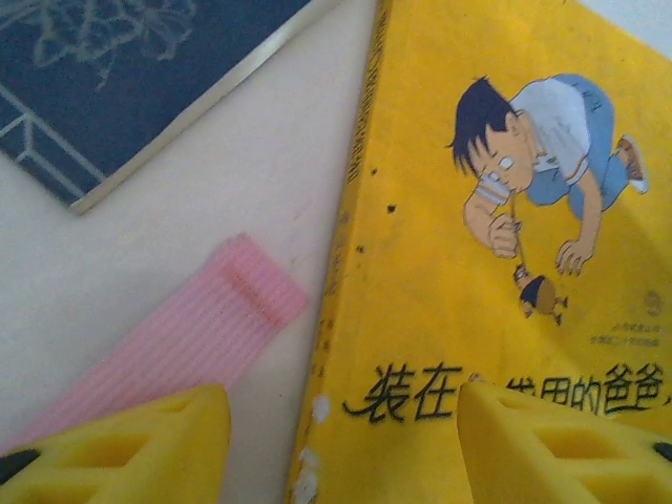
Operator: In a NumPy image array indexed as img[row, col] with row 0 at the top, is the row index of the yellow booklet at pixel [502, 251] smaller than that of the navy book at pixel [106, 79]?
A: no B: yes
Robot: A
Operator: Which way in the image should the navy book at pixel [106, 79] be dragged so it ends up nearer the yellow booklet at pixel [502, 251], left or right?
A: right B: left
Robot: A
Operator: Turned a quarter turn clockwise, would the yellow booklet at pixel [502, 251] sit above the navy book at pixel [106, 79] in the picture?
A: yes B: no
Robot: B
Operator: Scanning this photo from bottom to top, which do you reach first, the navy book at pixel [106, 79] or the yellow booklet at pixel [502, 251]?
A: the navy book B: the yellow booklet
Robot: B
